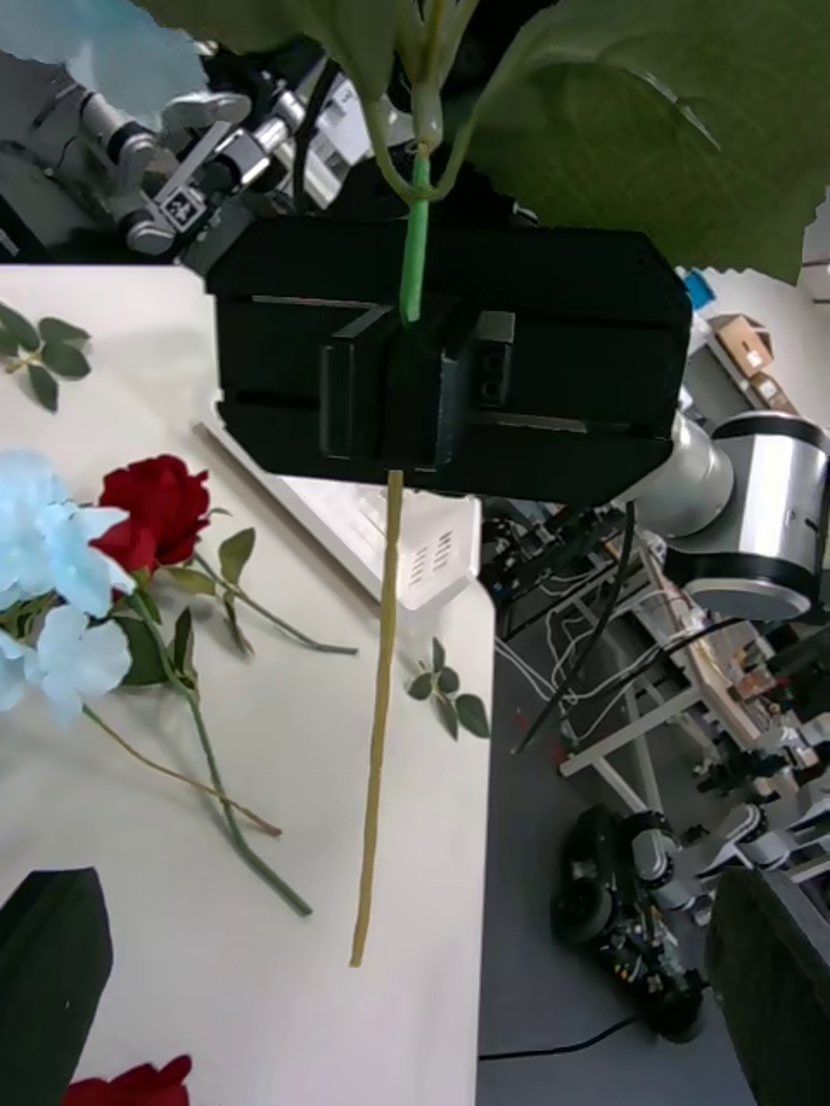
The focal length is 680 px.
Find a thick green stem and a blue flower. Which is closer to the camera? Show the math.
Thick green stem: at (137, 605), depth ≈ 45.5 cm
Blue flower: at (68, 662), depth ≈ 32.6 cm
Compare the depths: 32.6 < 45.5
Answer: blue flower
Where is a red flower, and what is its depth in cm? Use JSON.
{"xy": [165, 512], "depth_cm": 49.9}
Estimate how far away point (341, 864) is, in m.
0.506
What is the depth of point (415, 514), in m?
1.001
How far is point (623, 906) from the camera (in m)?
2.176
